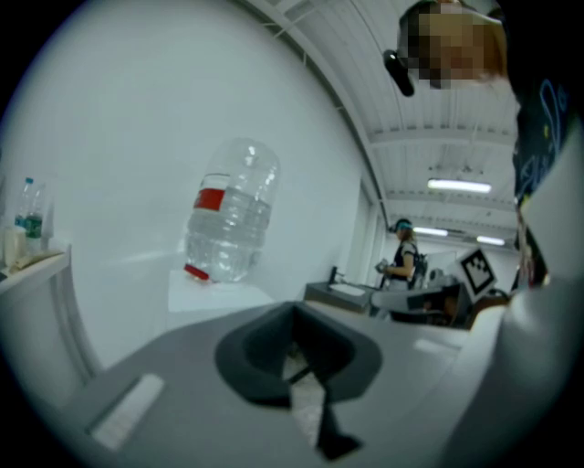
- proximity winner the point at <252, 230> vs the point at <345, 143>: The point at <252, 230>.
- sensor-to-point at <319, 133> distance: 1.111 m.
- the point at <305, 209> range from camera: 1.030 m.
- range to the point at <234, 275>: 0.369 m.
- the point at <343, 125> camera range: 1.496 m.
